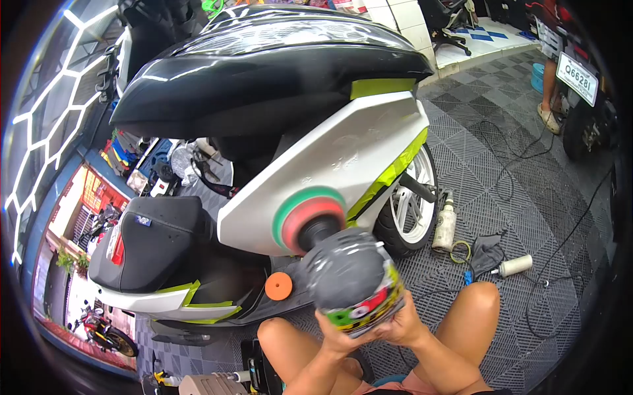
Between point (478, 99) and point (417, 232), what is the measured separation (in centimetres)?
109.7

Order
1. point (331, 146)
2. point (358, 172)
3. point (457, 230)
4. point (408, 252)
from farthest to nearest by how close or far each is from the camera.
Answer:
point (457, 230)
point (408, 252)
point (358, 172)
point (331, 146)

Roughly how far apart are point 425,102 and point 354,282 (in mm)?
1447

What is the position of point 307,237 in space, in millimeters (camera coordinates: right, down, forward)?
(-10, 42, 198)

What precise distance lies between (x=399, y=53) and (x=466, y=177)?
3.004ft

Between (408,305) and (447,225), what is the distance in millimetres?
588

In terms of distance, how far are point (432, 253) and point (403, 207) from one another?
0.923 ft

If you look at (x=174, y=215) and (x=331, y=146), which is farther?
(x=174, y=215)

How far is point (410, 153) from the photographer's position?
0.250 metres

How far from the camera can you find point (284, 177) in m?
0.193

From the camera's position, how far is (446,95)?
1113 millimetres

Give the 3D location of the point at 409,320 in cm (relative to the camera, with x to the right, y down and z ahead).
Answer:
(12.1, 16.7, 21.1)

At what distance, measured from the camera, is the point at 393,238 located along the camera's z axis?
541mm

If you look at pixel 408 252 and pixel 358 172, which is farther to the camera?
pixel 408 252

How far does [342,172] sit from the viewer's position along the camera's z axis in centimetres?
21.7

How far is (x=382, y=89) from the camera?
0.163 meters

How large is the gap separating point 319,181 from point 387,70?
12.9 centimetres

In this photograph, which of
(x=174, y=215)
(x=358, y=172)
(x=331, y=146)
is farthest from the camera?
(x=174, y=215)

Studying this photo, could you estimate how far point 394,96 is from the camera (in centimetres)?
16.8

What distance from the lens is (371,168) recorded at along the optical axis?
0.746 ft

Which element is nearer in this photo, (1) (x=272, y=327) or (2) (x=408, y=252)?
(1) (x=272, y=327)

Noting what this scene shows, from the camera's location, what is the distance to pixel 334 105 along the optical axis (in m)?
0.164

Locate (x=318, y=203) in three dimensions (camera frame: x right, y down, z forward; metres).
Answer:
(0.001, 0.009, 0.202)
